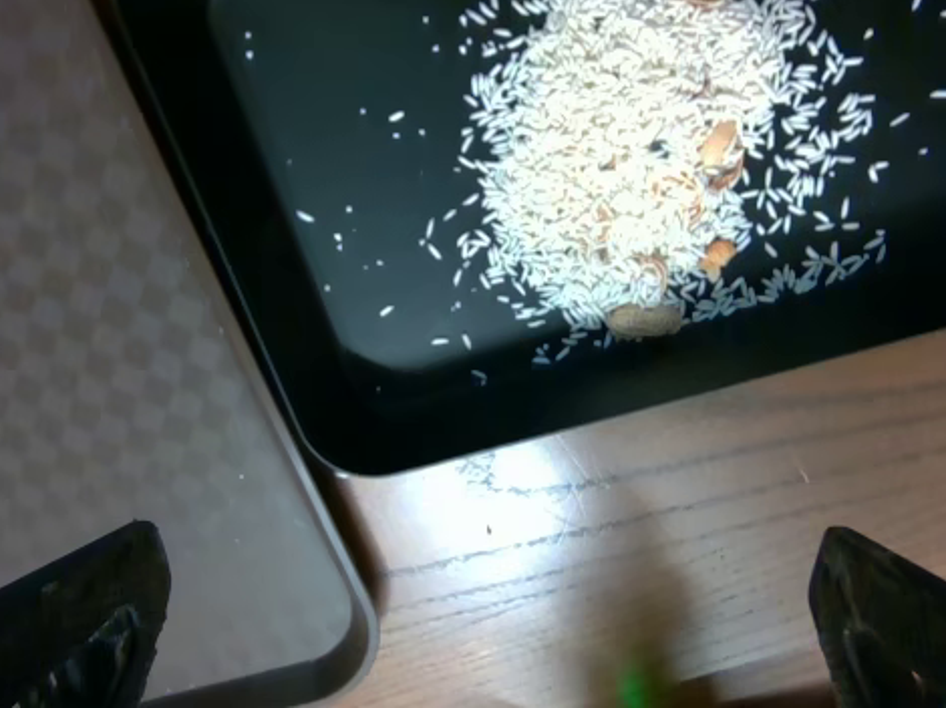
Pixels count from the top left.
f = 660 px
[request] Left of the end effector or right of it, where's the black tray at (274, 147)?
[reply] Left, judging by the image.
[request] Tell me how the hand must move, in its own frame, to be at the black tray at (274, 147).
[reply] The gripper should go 3.0 inches left, 1.5 inches up and 6.8 inches forward.
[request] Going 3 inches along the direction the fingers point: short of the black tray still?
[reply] yes
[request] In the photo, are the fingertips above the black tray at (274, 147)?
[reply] No.
